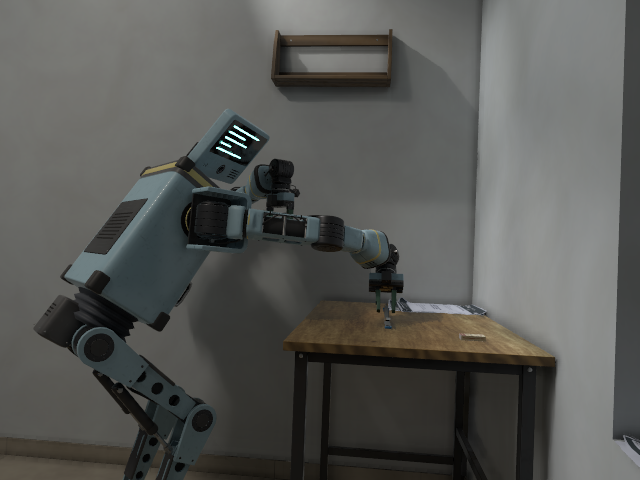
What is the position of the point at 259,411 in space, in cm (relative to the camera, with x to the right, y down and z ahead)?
(-25.4, 72.0, 205.4)

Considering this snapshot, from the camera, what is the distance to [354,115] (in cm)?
203.3

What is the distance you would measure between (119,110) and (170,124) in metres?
0.24

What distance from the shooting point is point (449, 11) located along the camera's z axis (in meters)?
2.00

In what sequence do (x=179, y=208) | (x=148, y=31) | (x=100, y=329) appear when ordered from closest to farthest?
(x=100, y=329), (x=179, y=208), (x=148, y=31)

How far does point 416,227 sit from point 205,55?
1162 millimetres

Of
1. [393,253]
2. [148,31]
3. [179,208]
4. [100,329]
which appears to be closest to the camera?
[100,329]

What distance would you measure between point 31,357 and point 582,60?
2329 mm

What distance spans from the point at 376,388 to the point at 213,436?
722mm

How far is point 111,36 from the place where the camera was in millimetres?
2149

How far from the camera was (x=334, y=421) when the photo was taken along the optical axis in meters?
2.02

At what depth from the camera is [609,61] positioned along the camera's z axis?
88.2cm

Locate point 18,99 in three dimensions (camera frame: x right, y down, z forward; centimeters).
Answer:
(-135.0, -62.9, 218.9)

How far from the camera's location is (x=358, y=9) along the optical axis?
203.9cm

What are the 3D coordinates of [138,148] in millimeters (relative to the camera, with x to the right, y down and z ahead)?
(-790, -398, 2128)

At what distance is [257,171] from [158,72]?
0.76 meters

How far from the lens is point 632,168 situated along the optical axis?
2.708 ft

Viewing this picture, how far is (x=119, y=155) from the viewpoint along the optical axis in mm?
2136

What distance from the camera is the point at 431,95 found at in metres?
2.00

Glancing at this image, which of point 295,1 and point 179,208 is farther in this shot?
point 295,1

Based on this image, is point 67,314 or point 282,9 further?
point 282,9

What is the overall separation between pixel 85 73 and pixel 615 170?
212.0 cm
